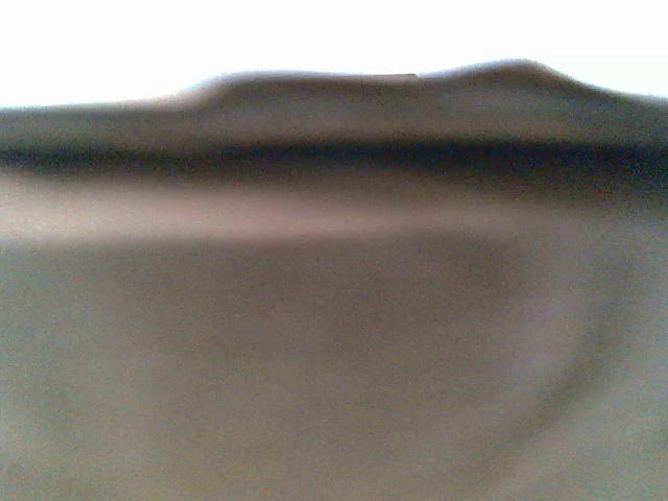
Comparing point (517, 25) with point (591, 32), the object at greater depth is point (591, 32).
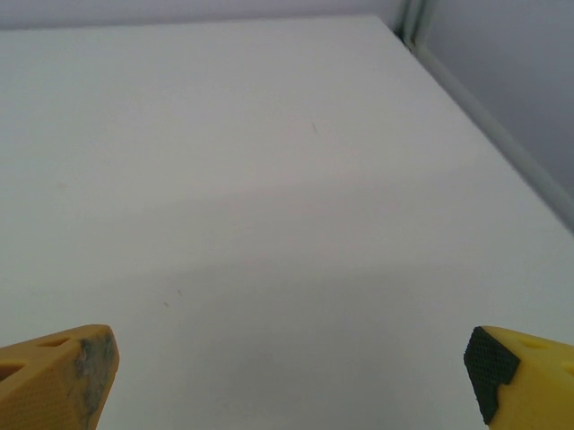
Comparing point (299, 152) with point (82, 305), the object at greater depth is point (299, 152).
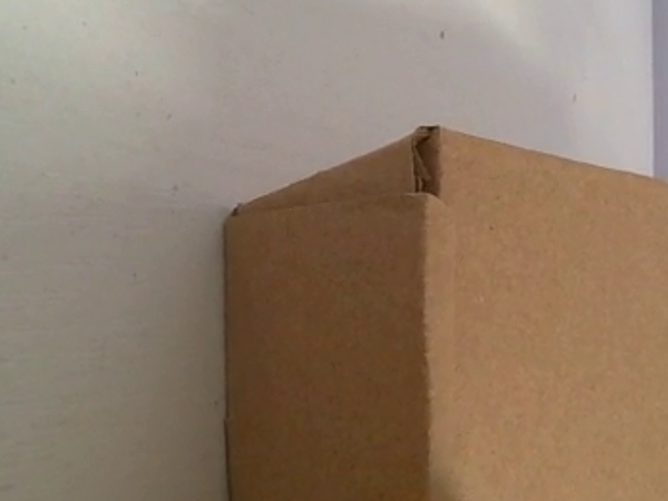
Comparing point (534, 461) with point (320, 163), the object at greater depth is point (320, 163).
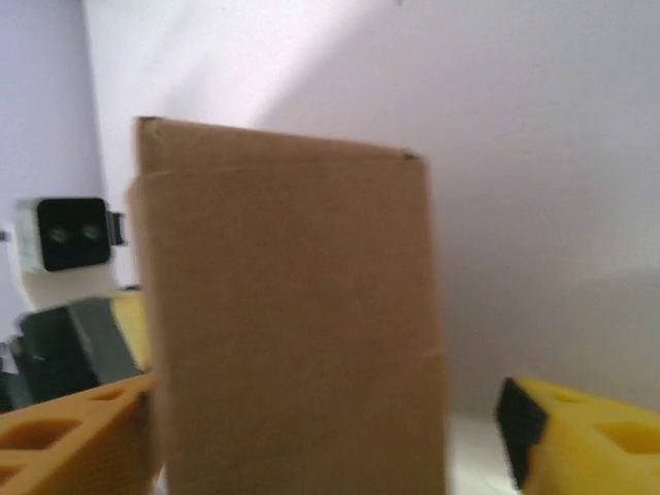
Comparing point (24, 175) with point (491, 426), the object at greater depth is point (24, 175).
